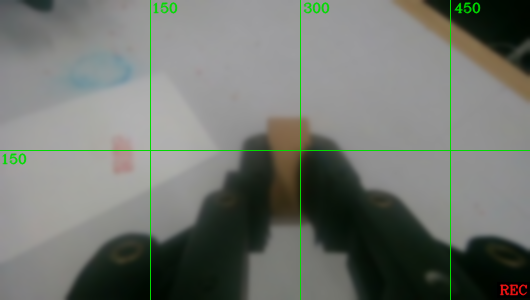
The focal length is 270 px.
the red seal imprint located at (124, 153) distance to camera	20.3 cm
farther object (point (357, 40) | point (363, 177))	point (357, 40)
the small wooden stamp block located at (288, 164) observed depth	9.8 cm
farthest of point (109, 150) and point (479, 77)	point (479, 77)
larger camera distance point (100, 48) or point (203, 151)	point (100, 48)
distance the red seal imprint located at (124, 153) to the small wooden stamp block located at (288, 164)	15.5 cm
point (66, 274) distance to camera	15.8 cm
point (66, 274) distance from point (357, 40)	35.0 cm
